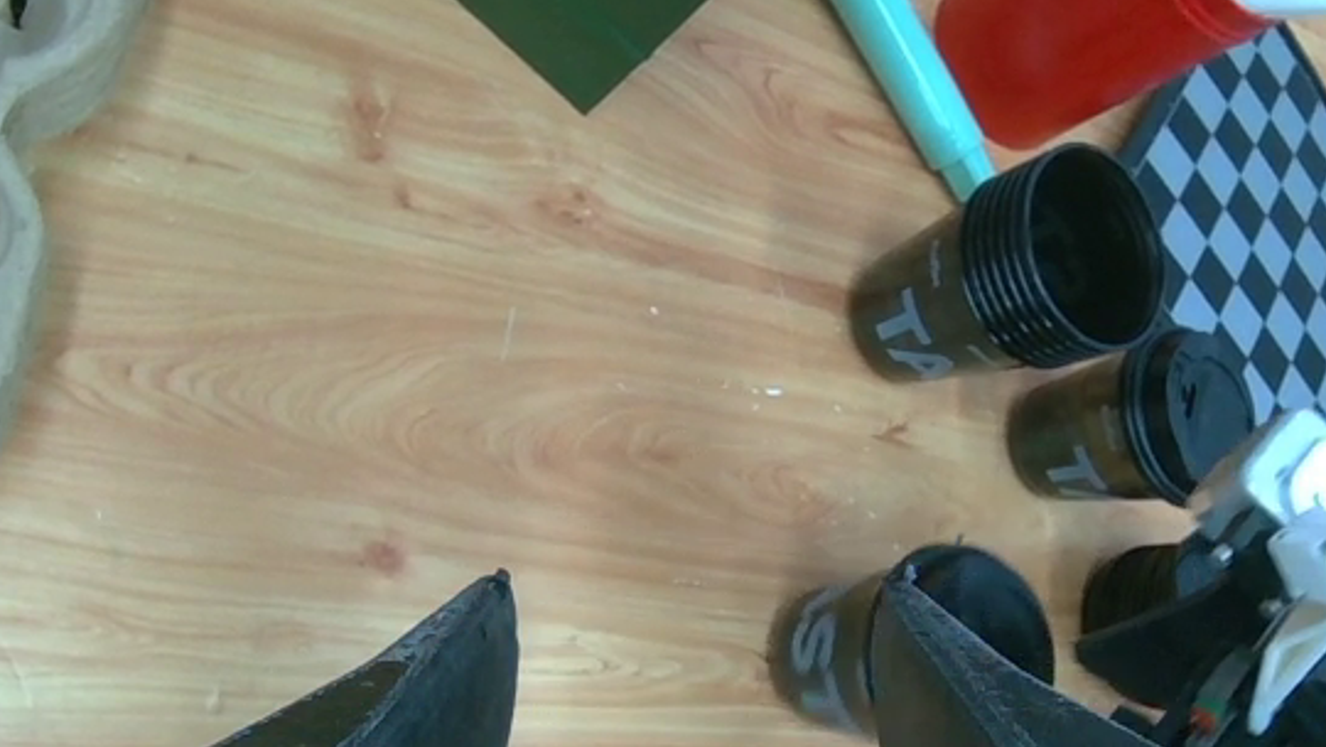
Which is farther from the spot the photo was taken from, the top lid at column 1187, row 391 or the cup at column 1020, row 283?
[1] the cup [2] the top lid
2
Do you know how wide the cup at column 1020, row 283 is?
[1] 75 millimeters [2] 116 millimeters
1
What is the maximum extent of the cup at column 1020, row 283?
[1] 86 millimeters [2] 52 millimeters [3] 142 millimeters [4] 236 millimeters
3
